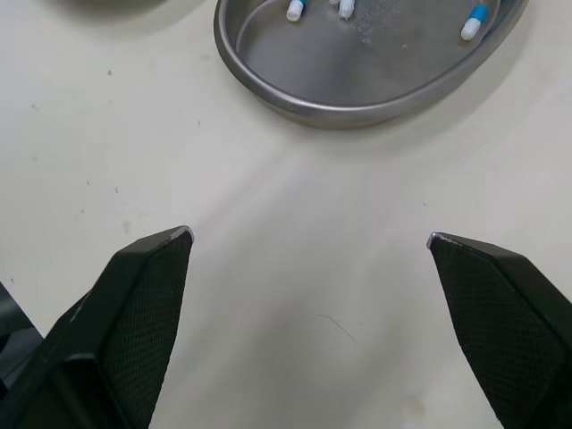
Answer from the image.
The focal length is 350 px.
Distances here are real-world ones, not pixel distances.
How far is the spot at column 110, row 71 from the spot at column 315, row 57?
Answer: 110 mm.
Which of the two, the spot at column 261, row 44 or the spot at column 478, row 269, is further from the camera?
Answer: The spot at column 261, row 44.
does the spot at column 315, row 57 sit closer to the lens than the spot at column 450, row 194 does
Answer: No.
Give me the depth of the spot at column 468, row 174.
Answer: 159 mm.
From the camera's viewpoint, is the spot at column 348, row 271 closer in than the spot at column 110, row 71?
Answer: Yes.
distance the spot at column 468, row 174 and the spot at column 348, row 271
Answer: 73 mm.
